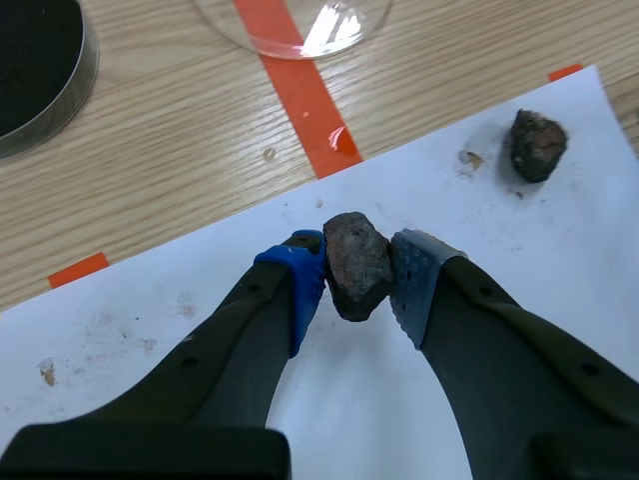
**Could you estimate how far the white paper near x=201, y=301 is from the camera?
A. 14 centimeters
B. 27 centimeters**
A

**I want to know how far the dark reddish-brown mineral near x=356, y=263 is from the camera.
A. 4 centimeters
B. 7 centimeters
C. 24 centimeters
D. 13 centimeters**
D

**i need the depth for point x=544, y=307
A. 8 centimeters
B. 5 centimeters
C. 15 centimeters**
C

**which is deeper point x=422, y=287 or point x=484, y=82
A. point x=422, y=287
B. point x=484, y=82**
B

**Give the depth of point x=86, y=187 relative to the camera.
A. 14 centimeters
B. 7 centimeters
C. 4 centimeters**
A

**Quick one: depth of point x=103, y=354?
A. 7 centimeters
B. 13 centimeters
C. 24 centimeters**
B

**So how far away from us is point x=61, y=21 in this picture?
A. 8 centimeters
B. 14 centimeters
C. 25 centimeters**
B

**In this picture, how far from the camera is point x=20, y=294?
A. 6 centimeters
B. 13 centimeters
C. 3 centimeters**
B

